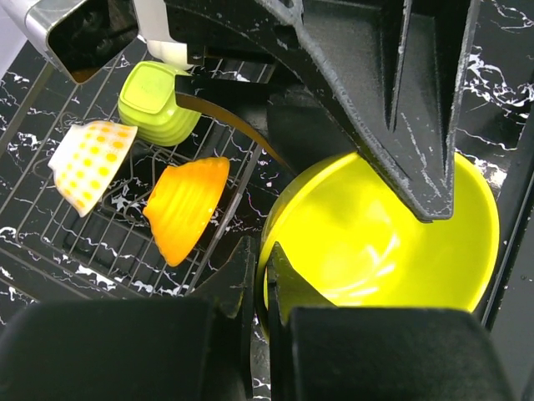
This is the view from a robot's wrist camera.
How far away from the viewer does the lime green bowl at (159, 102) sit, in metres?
0.375
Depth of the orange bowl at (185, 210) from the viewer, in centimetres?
30.3
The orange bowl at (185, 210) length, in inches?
4.0
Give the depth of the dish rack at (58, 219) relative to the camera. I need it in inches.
17.1
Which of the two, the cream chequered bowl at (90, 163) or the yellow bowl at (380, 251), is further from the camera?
cream chequered bowl
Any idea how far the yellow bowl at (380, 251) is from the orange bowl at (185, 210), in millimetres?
186
